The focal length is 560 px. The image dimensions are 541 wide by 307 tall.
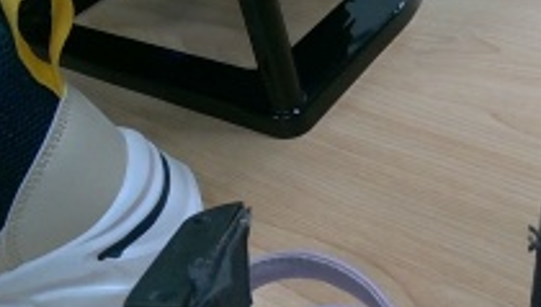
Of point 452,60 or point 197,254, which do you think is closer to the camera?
point 197,254

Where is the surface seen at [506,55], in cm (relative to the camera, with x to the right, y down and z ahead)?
(12.1, -5.1, 28.1)

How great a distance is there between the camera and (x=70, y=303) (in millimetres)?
205

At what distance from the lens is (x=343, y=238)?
0.716 ft

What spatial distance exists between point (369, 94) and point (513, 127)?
7.3 centimetres

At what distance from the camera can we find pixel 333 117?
0.275 meters

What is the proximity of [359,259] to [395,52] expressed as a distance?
0.137 meters

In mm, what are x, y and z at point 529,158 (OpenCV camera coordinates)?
(109, 2, 225)

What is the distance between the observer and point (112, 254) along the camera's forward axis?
0.203 metres

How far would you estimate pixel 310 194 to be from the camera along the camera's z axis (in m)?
0.241

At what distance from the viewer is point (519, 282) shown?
0.605 ft

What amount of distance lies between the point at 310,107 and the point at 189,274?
0.194 m

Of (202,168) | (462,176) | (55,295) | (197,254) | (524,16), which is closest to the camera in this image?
(197,254)

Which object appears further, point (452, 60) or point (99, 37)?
point (99, 37)

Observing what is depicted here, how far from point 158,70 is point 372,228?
0.161 m

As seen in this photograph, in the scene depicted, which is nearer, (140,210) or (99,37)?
(140,210)

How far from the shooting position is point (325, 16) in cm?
32.2

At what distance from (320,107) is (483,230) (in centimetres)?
10.3

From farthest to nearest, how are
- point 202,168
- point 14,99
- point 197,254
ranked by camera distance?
point 202,168 → point 14,99 → point 197,254

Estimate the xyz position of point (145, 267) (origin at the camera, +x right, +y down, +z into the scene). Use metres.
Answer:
(-0.044, 0.041, 0.207)

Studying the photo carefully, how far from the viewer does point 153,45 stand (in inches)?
13.48

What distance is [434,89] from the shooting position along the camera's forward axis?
0.273 m
